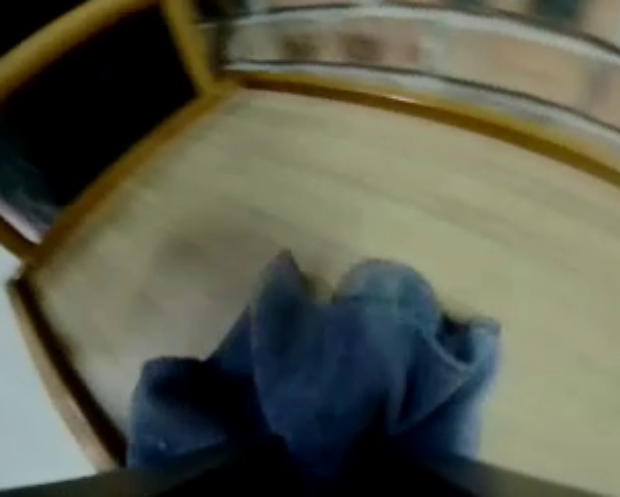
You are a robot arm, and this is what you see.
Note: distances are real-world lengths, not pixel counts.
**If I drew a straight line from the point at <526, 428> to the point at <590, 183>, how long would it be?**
17cm

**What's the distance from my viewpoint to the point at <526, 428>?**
9cm

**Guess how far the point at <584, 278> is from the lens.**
13cm

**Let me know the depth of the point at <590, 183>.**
16cm

